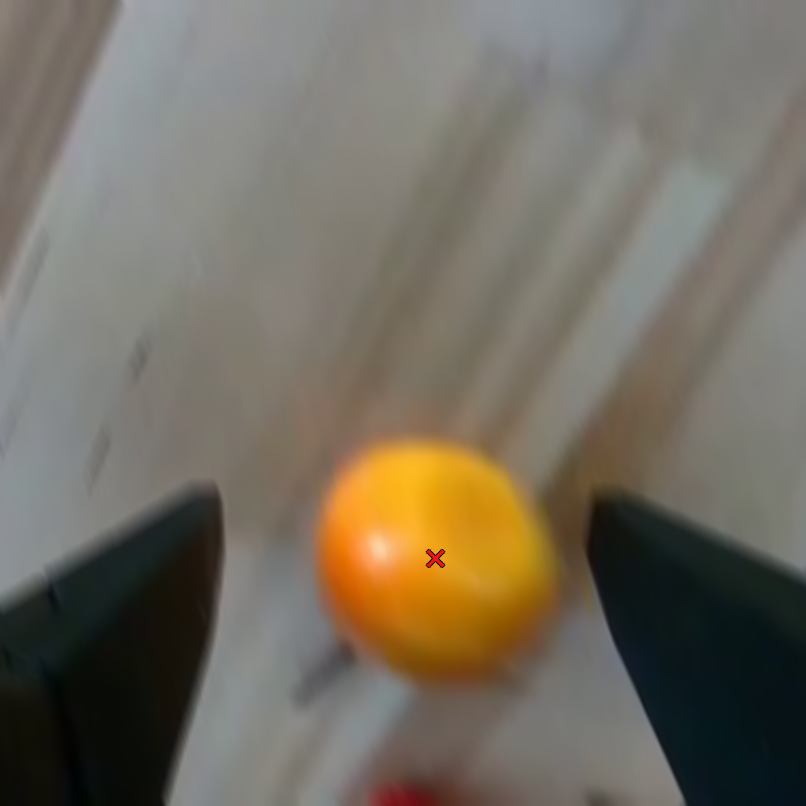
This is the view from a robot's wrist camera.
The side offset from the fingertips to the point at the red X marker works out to 0.1 inches right.
